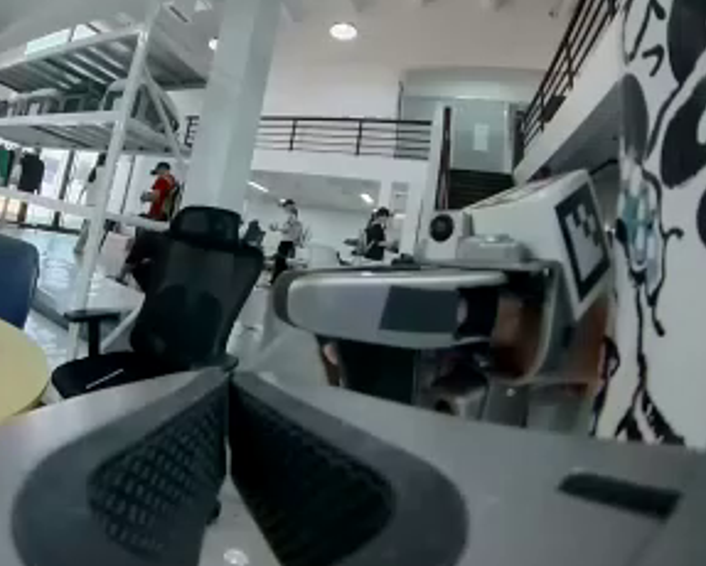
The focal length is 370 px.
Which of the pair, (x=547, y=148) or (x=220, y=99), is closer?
(x=220, y=99)

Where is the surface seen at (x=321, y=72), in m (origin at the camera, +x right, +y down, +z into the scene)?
(-0.481, -4.526, 7.325)

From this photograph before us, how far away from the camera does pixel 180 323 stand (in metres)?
1.489

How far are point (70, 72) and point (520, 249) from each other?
262.8cm

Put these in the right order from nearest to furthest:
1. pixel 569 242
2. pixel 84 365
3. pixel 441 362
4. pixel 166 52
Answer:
pixel 569 242 → pixel 441 362 → pixel 84 365 → pixel 166 52

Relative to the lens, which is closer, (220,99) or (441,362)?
(441,362)

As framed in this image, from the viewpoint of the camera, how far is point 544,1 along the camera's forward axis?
6.176 meters

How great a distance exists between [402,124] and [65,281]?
7.309 m

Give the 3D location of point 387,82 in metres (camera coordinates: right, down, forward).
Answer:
(0.916, -4.078, 7.237)

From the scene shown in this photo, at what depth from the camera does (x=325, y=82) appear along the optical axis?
7332mm

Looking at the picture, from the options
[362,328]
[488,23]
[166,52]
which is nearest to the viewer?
[362,328]

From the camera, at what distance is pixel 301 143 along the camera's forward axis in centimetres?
759.1

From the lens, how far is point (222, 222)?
150.3 centimetres

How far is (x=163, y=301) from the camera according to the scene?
1503mm

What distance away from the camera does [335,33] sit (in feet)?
21.295

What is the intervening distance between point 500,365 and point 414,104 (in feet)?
27.457

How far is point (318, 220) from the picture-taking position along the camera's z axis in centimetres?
808.8

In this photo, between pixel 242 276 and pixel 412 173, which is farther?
pixel 412 173

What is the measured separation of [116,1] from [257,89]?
169.7cm

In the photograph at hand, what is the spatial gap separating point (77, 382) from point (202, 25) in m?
6.135

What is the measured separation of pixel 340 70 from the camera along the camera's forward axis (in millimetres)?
7281

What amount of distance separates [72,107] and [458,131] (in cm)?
769.8

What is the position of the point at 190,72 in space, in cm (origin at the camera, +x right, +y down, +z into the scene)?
(-80.2, -109.2, 159.5)
